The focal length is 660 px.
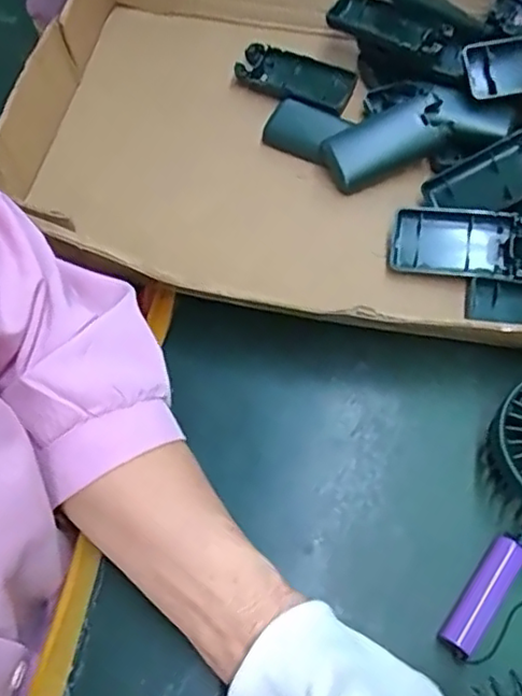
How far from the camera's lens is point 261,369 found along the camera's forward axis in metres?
0.427

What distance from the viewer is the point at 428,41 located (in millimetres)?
500

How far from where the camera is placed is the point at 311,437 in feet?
1.320

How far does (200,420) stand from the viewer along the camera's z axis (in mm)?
408

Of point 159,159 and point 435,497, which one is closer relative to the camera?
point 435,497

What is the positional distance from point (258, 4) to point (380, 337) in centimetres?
31.6

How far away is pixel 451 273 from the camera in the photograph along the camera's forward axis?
44.5cm

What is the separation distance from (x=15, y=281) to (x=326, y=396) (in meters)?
0.196

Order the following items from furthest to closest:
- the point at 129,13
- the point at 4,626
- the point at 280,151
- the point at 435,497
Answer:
the point at 129,13 → the point at 280,151 → the point at 435,497 → the point at 4,626

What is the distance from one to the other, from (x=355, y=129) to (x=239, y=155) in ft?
0.313

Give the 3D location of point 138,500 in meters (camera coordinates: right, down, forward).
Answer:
(-0.062, 0.077, 0.330)

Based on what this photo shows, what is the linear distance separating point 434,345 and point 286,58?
0.901 feet

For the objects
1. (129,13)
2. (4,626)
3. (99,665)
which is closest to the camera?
(4,626)

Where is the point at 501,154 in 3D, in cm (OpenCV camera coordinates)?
(16.8, -13.5, 46.1)

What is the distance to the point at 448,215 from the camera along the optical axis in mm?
449

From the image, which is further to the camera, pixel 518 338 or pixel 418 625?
pixel 518 338

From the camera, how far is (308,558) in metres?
0.368

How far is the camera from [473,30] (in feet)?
1.642

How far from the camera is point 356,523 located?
377mm

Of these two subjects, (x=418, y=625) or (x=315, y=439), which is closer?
(x=418, y=625)

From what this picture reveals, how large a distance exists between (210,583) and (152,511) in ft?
0.151

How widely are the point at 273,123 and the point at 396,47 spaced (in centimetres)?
10.8

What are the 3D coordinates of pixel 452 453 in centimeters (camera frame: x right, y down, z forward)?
(11.6, 6.4, 39.6)
